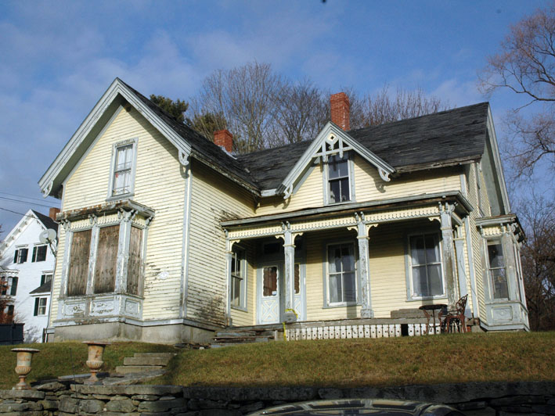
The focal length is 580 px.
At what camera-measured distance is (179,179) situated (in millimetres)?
17303

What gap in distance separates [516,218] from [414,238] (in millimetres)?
3147

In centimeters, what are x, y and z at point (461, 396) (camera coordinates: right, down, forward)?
(247, 252, 784)

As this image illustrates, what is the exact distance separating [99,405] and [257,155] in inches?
597

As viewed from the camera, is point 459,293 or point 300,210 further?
point 300,210

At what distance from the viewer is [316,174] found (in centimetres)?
1922

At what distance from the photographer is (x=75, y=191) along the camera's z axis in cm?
1935

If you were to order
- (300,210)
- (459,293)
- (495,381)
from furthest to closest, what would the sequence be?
(300,210), (459,293), (495,381)

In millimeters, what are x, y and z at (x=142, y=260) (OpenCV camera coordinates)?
(-3898, 1529, 16909)

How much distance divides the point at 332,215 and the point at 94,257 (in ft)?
22.9

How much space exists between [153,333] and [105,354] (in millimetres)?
2548

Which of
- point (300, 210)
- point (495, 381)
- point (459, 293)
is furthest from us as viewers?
point (300, 210)

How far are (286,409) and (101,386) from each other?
7187mm

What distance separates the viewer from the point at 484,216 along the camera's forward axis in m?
18.6

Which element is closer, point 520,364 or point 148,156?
point 520,364

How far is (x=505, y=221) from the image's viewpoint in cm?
1746

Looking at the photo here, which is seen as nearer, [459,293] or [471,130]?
[459,293]

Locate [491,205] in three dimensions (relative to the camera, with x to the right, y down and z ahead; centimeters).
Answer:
(823, -11, 2253)

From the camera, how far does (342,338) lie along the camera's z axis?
45.9ft

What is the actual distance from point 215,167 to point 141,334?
528 cm

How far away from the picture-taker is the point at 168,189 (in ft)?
56.9

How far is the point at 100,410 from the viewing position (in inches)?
388

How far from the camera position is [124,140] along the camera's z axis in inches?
745
